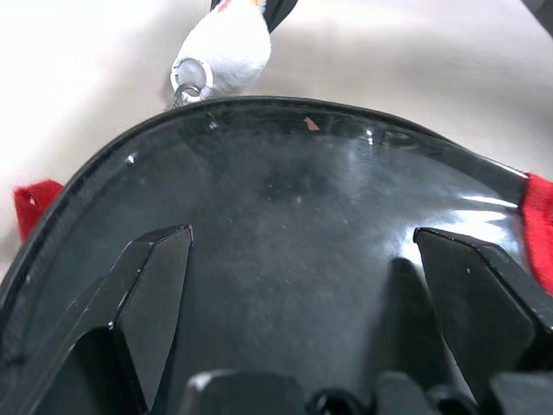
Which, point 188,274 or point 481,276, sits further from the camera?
point 188,274

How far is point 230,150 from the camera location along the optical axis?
0.128 m

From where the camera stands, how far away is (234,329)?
0.311 feet

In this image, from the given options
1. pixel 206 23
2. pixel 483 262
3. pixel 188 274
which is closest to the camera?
pixel 483 262

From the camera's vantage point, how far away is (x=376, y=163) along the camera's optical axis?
13.3cm

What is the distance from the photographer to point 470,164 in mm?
135

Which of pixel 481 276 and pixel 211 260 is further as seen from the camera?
pixel 211 260

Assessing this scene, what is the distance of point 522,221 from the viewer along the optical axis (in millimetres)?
130

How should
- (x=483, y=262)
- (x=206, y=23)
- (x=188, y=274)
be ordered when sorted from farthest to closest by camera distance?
(x=206, y=23), (x=188, y=274), (x=483, y=262)

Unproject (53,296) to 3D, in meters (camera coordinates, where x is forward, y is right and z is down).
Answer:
(0.088, -0.058, 0.022)

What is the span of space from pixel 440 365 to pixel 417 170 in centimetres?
7.3

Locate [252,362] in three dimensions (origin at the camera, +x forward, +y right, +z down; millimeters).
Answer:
(90, -6, 41)

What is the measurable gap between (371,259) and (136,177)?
83mm

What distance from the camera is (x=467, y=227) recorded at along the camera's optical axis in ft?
0.405

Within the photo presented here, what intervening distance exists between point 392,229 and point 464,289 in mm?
41

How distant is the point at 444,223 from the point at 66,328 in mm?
118

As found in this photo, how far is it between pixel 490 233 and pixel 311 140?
2.99 inches

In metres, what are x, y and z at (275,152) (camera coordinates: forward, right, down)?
(0.132, 0.000, -0.023)

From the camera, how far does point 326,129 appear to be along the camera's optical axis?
0.141 metres

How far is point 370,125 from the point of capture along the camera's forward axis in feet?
0.463

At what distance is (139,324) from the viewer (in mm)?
65

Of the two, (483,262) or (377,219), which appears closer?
(483,262)
